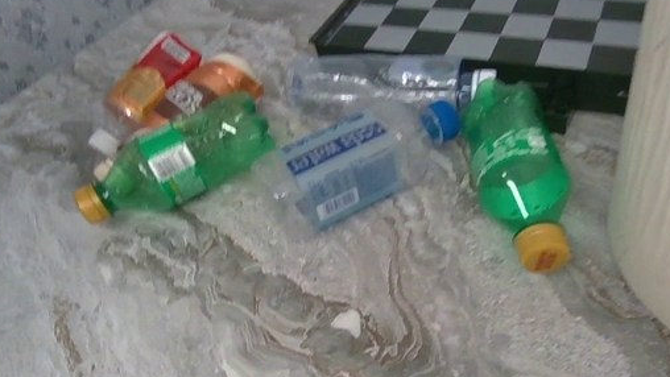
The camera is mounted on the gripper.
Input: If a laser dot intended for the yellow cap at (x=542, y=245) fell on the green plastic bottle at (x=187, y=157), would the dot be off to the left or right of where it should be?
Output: left
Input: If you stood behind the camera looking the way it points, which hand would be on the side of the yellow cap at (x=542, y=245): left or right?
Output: right
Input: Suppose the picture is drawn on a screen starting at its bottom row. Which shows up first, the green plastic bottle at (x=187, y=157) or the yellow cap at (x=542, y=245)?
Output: the yellow cap
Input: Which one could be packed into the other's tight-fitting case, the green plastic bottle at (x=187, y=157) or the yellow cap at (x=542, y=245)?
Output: the yellow cap
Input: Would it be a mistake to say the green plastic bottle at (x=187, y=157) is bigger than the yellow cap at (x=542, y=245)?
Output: no
